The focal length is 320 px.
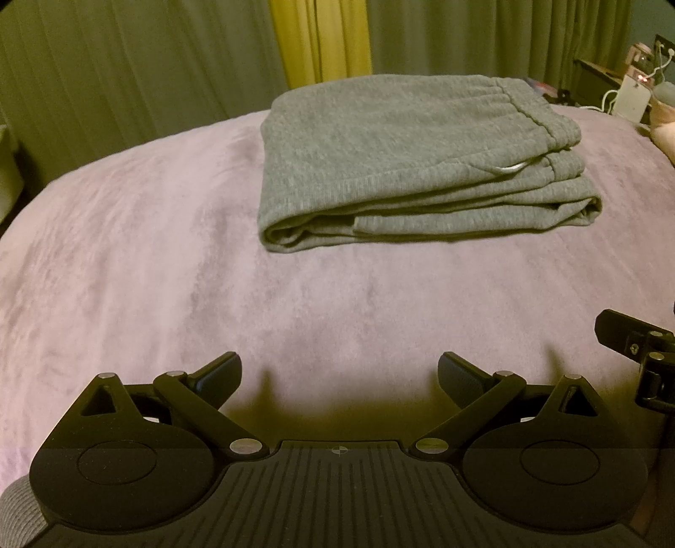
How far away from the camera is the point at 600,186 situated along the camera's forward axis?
318 mm

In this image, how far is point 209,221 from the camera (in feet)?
0.992

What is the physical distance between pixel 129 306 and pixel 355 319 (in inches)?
8.20

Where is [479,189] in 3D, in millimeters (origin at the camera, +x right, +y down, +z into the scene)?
(126, -79, 249)

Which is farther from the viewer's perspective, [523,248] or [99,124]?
[99,124]

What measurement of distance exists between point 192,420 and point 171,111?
1.334 meters

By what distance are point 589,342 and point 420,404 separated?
171 millimetres

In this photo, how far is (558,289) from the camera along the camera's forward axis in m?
0.245

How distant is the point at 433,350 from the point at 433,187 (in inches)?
4.96

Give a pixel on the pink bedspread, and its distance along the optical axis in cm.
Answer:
[169,274], 26.8 cm

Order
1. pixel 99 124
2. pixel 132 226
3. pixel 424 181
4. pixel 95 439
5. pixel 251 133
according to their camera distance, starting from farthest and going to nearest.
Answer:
pixel 99 124 > pixel 251 133 > pixel 132 226 > pixel 424 181 > pixel 95 439

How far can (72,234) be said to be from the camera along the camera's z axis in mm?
331

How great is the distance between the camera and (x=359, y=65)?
1057mm

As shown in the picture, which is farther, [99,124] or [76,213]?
[99,124]

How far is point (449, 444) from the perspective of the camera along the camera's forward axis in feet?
0.205

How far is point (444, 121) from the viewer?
1.008 feet

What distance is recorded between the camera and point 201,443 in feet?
0.199

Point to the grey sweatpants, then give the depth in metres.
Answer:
[405, 164], 0.248 metres

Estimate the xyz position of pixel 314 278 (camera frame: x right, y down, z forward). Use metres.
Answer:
(-0.017, -0.002, 0.261)
